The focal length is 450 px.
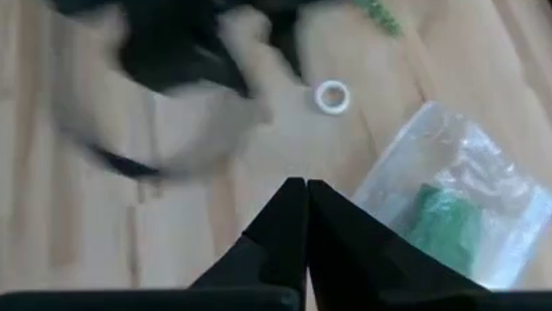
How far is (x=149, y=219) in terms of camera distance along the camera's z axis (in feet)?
1.522

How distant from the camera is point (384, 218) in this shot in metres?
0.434

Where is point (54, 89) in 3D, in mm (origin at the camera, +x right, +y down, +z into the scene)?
(-271, -80, 527)

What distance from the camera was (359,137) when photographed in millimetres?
459

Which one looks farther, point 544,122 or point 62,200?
point 62,200

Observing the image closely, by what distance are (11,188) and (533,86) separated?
1.888ft

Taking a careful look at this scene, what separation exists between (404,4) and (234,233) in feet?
1.041

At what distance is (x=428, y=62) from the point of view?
47.4cm

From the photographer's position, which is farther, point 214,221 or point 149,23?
point 214,221

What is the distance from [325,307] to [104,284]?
1.375 ft

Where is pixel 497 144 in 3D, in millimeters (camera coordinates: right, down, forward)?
(219, -11, 440)

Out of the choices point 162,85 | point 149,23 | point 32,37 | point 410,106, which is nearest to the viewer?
point 149,23

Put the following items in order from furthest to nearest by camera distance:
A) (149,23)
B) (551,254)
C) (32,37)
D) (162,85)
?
(32,37) > (551,254) > (162,85) > (149,23)

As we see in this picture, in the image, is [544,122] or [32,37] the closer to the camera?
[544,122]

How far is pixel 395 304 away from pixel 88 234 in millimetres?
470

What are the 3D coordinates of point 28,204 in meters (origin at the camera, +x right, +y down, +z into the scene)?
(-0.275, 0.054, 0.486)

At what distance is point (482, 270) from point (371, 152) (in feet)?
0.477

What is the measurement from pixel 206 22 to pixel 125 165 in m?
0.295

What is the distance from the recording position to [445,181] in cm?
43.7

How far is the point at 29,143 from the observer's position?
1.671 feet

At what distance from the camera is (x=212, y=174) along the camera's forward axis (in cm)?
46.9

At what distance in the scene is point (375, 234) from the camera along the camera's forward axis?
0.250 feet

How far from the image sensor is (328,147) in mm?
461
